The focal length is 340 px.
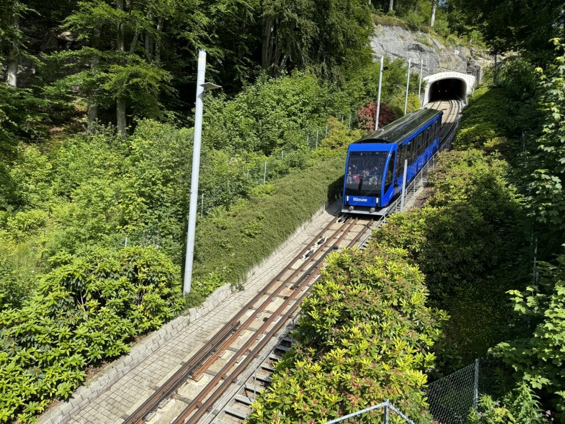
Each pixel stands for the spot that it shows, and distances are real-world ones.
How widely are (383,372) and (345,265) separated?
8.81ft

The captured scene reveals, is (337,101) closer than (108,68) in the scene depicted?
No

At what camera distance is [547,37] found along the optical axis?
658 inches

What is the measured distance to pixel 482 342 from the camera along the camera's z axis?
7.14m

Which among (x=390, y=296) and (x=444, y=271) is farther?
(x=444, y=271)

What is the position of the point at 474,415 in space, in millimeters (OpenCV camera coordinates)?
(2779, 2939, 4867)

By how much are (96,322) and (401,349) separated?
665cm

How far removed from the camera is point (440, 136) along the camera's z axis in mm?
25891

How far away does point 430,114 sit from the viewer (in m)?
22.2

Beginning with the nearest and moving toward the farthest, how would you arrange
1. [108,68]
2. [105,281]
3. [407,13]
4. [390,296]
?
[390,296], [105,281], [108,68], [407,13]

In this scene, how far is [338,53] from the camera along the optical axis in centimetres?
2919

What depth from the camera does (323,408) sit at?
4.66m

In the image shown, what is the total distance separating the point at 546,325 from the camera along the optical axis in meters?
4.34

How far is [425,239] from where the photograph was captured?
992 cm

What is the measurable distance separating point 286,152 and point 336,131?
4899mm

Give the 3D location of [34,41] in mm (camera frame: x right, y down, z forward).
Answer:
(-18805, -12906, 25531)

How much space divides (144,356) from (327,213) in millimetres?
10736

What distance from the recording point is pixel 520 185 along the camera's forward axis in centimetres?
728

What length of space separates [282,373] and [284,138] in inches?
699

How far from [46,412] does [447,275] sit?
9.79 m

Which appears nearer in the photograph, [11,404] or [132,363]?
[11,404]

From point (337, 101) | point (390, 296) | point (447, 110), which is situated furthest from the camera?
point (447, 110)

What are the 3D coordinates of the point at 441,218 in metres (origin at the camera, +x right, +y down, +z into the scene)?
(4.87, 0.21, 10.30)
